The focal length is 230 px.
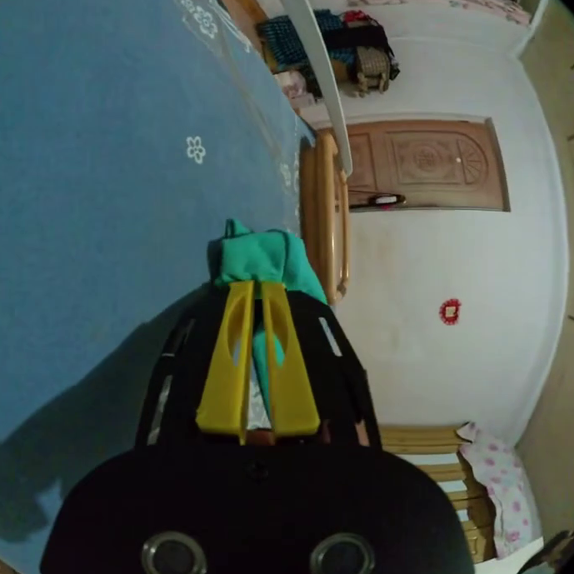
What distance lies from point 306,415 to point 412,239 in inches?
111.63

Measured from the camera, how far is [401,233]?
97.50 inches

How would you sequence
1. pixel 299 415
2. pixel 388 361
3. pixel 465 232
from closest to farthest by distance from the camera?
1. pixel 299 415
2. pixel 465 232
3. pixel 388 361

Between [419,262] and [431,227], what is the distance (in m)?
0.413

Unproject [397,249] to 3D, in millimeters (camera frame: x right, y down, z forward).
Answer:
(1271, -427, 2522)

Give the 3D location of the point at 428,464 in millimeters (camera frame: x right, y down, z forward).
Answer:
(1859, 2175, 2134)

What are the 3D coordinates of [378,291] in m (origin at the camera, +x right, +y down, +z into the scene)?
(1.085, 0.053, 2.675)

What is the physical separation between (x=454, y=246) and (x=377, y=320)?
125.7cm

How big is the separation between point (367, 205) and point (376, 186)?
291 millimetres

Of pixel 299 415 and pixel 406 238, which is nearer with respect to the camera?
pixel 299 415

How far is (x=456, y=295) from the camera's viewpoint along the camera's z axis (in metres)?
2.361

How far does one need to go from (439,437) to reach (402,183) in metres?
3.325

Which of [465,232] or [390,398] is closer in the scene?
[465,232]

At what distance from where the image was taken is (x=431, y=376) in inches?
101.90

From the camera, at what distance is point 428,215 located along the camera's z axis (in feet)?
7.649

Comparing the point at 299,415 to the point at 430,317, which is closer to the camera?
the point at 299,415

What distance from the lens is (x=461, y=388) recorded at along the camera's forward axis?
2.457 m

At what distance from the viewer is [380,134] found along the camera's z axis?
2410mm

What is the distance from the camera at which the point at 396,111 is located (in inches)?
90.62

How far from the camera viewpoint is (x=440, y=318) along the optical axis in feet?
8.078

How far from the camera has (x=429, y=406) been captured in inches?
104.29

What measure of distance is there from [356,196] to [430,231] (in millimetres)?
940

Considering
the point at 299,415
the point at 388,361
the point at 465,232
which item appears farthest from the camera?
the point at 388,361
